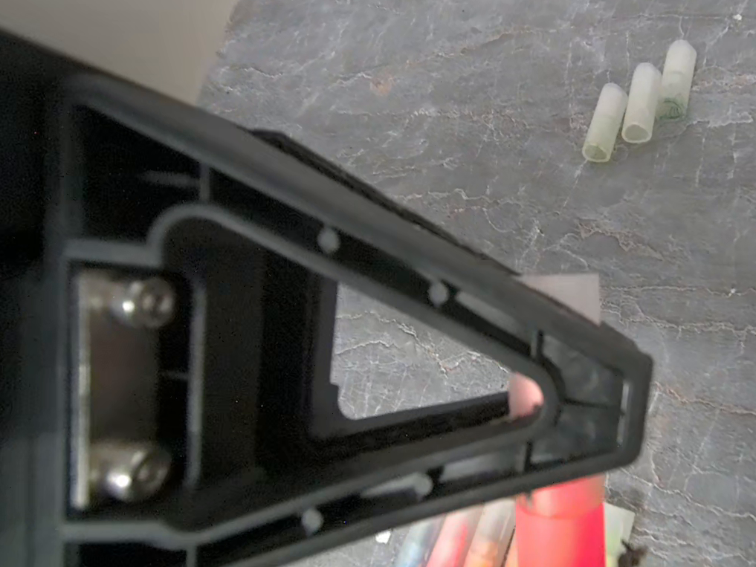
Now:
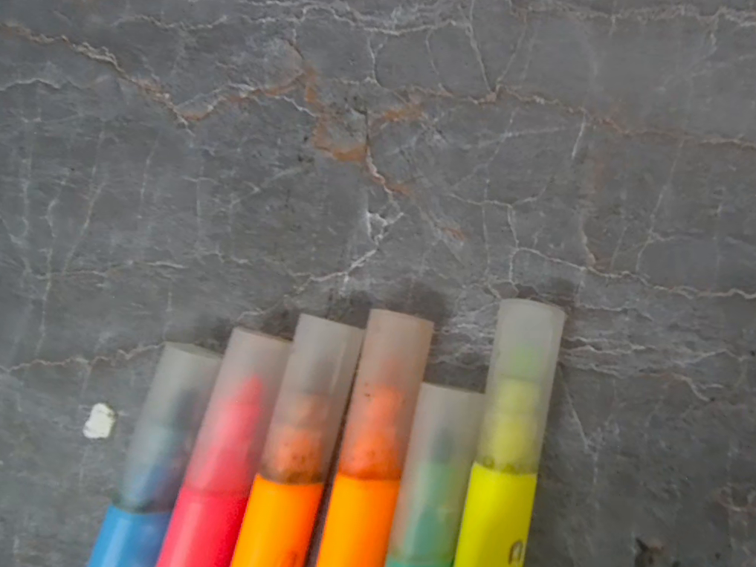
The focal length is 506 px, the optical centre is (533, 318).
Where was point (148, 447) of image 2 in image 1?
[408, 554]
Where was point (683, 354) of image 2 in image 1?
[711, 552]
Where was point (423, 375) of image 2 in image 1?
hidden
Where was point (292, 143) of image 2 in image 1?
[494, 388]
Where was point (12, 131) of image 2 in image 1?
[364, 368]
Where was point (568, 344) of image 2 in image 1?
[637, 532]
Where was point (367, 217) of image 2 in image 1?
hidden
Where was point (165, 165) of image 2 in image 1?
[431, 393]
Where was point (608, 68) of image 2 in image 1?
[674, 359]
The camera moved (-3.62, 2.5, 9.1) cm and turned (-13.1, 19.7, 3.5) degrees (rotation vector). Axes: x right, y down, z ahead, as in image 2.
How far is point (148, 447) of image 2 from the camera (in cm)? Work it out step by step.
Match in image 1: (408, 554)
Lens distortion: small, but non-square pixels can throw off triangulation
Depth by eye ≈ 11.6 cm
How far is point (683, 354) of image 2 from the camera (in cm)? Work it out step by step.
Match in image 1: (711, 552)
Lens distortion: small, but non-square pixels can throw off triangulation
Depth by eye ≈ 12.1 cm
